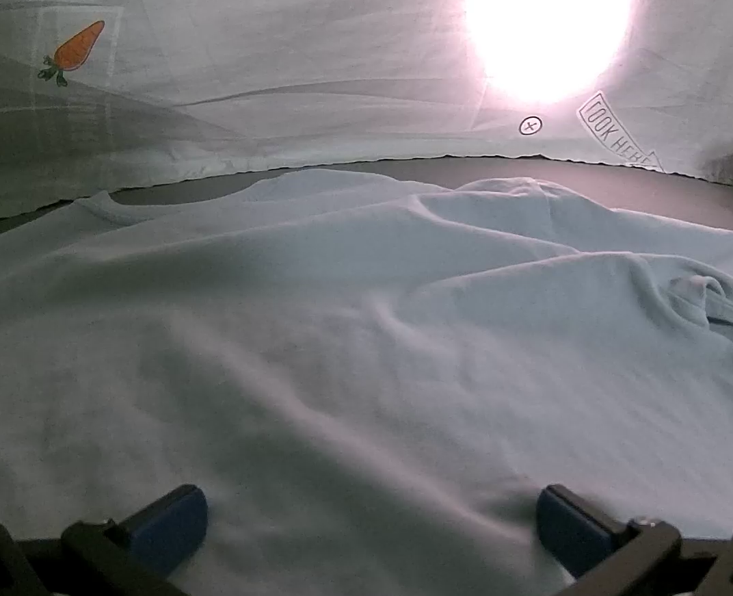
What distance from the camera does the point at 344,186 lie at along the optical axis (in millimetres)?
374

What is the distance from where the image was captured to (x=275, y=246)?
0.910 feet

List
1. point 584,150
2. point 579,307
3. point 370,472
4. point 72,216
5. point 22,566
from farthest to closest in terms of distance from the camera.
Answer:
point 584,150 > point 72,216 > point 579,307 > point 370,472 > point 22,566

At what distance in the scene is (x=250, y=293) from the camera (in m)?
0.257

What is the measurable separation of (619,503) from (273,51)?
0.427 m

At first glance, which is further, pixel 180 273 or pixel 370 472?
pixel 180 273

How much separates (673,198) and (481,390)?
1.311ft

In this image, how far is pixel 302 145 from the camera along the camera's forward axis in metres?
0.469

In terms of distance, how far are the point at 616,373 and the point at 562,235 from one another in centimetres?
12.2

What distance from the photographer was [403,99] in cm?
46.9

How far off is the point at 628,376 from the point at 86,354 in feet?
0.813

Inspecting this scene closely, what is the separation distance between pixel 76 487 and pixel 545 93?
540 millimetres

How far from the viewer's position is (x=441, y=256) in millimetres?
273

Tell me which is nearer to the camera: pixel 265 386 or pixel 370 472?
pixel 370 472

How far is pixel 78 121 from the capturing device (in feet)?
1.302

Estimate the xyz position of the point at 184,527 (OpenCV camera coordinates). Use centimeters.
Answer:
(-5.0, 6.1, 12.3)

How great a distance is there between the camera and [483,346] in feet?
0.717

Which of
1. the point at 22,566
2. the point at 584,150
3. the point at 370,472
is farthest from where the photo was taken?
the point at 584,150

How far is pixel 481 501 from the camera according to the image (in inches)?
5.73

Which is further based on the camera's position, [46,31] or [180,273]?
[46,31]

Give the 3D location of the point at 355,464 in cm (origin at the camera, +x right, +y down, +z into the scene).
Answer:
(-0.4, 5.3, 15.6)

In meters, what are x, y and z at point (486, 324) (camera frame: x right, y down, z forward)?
(0.055, 0.011, 0.233)

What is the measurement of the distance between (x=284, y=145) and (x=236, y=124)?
0.166 ft
